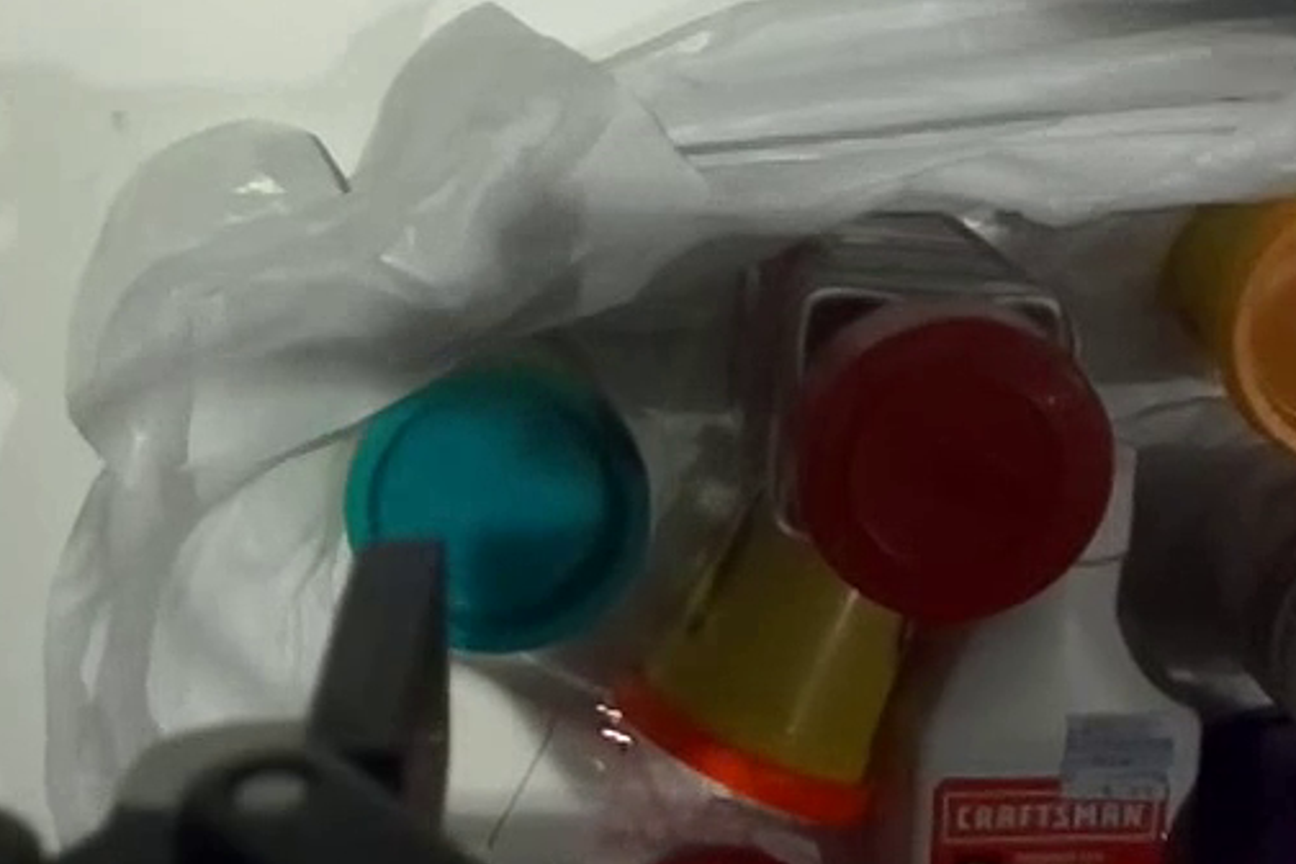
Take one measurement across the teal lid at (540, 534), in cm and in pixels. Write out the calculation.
Physical span ≈ 5.1 cm
Edge pixels: (400, 398), (616, 608)
Apparent span = √((616 - 400)² + (608 - 398)²) = 301 px
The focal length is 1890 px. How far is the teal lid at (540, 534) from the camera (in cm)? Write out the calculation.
Depth = focal length · physical span / apparent span = 1890 · 5.1 / 301 = 32.0 cm
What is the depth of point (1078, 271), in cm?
35.1
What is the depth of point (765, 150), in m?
0.303
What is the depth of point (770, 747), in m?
0.332
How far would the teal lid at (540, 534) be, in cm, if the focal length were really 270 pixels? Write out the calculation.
Depth = focal length · physical span / apparent span = 270 · 5.1 / 301 = 4.6 cm
